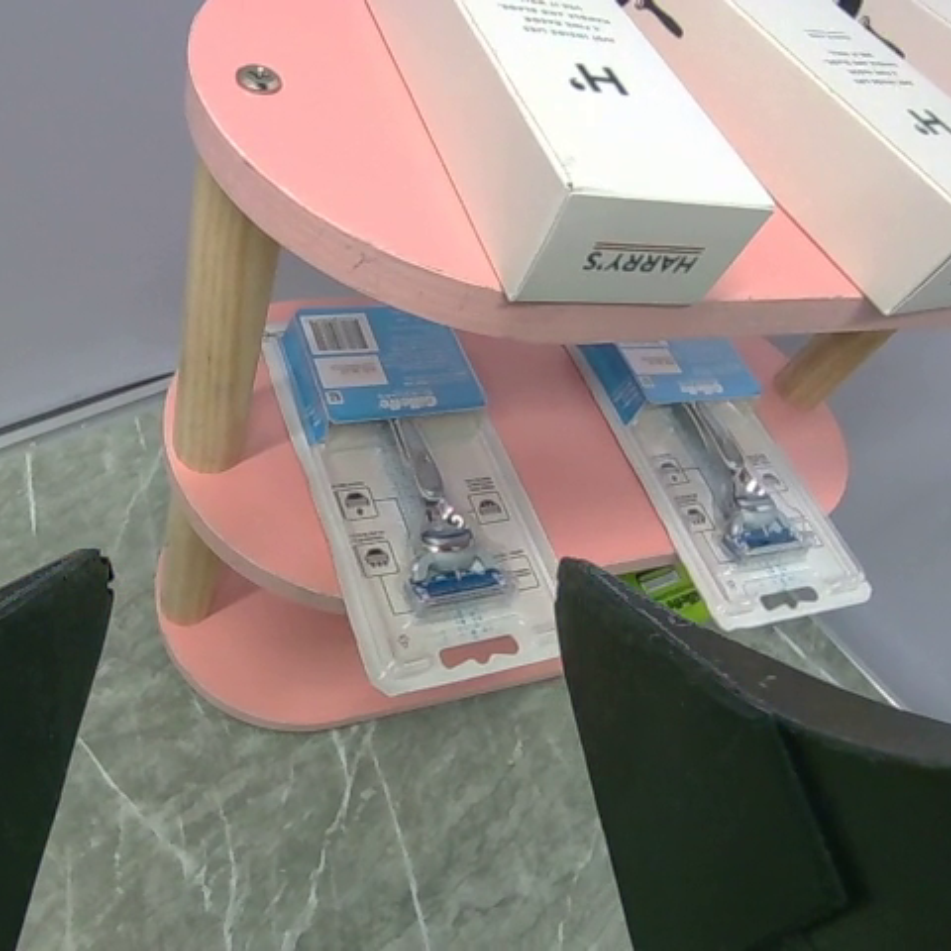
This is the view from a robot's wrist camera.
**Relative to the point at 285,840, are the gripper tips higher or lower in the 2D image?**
higher

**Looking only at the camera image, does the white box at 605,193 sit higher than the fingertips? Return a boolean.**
true

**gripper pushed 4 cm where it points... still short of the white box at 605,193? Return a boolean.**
true

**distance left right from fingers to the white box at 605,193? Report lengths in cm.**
right by 5.6

